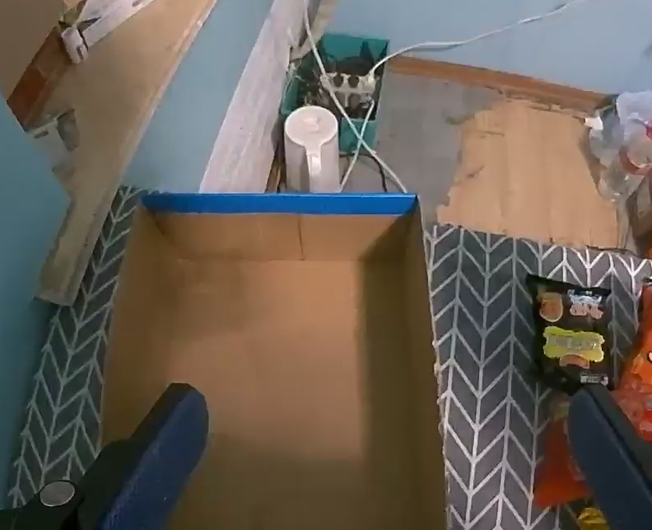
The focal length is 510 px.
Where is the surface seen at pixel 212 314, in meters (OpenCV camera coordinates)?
(-0.100, 0.044, 0.437)

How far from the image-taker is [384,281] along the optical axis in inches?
17.45

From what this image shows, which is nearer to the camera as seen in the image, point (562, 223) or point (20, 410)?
point (20, 410)

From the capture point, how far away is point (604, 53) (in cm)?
121.0

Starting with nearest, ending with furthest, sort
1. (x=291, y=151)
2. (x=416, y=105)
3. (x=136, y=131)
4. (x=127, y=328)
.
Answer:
(x=127, y=328) → (x=136, y=131) → (x=291, y=151) → (x=416, y=105)

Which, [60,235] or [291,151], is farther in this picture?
[291,151]

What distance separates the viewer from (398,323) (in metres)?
0.427

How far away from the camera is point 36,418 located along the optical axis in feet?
1.308

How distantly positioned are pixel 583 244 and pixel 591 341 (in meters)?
0.939

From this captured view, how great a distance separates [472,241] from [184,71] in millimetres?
452

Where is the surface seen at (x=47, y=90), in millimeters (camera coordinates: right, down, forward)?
(-341, -203, 515)

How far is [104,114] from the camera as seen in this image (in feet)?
1.659

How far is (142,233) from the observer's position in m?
0.375

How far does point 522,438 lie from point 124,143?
0.474 metres

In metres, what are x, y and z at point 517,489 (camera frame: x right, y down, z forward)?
(0.153, 0.187, 0.365)

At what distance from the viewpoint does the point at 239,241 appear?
42.5cm

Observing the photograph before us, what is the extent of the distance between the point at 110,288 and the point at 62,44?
32.2cm

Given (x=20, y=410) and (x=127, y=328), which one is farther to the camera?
(x=20, y=410)

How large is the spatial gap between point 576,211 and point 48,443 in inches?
51.67

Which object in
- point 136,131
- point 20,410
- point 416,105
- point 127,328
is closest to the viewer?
point 127,328

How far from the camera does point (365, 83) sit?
1.331 m

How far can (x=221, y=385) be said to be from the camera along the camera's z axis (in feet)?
1.344

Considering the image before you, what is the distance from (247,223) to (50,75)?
355mm
